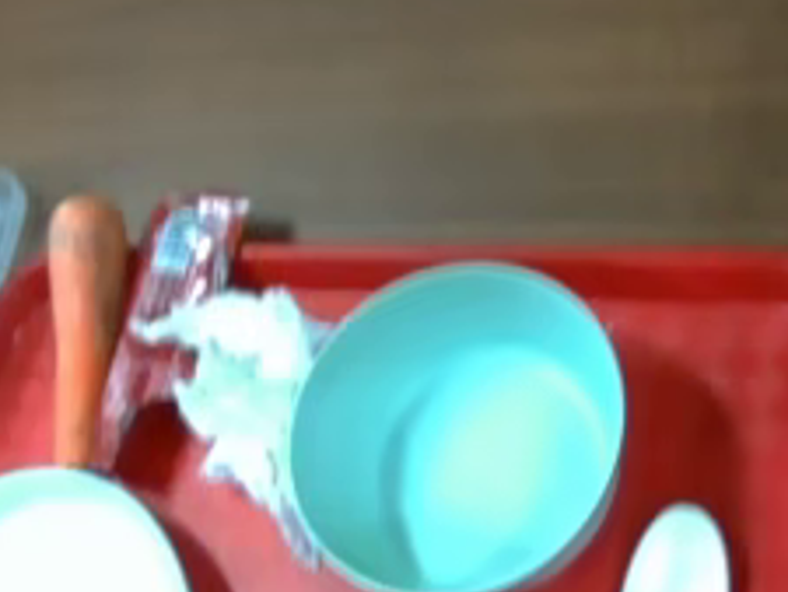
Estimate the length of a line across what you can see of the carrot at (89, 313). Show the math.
Real size: about 11.7 cm
Edges: (89, 197), (89, 464)
Size in the image = 464 - 197 = 267 px
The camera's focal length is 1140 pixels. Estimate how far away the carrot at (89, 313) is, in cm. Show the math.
Depth = focal length * real size / size in the image = 1140 * 11.7 / 267 = 50.0 cm
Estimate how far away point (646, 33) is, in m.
0.480
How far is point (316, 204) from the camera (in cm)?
51.7
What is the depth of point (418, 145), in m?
0.506
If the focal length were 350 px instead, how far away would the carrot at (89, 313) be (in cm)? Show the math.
Depth = focal length * real size / size in the image = 350 * 11.7 / 267 = 15.3 cm
